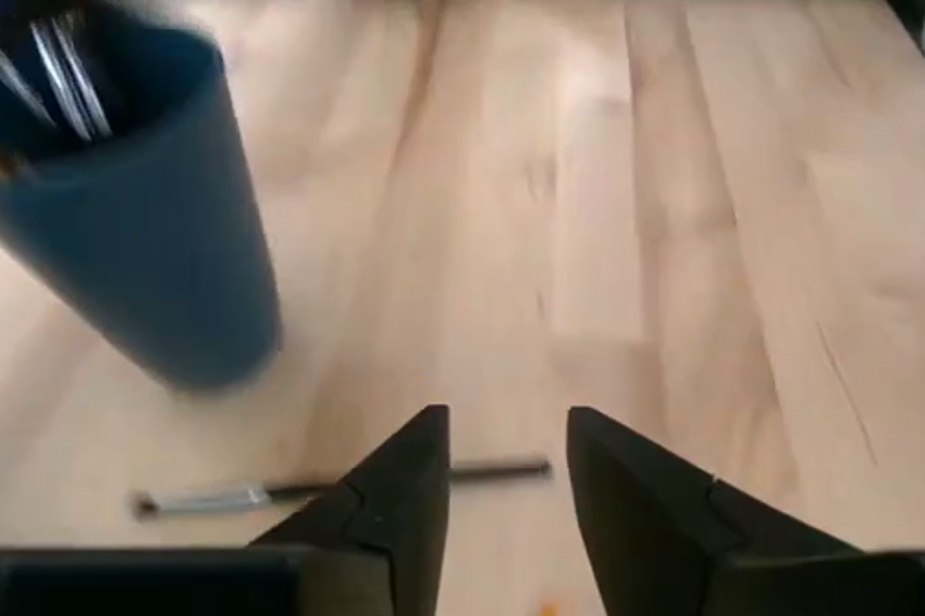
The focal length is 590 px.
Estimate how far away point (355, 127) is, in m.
0.370
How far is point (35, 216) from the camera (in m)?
0.157
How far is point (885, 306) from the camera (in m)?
0.274
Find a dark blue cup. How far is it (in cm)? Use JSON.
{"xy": [127, 218], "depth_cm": 16.4}
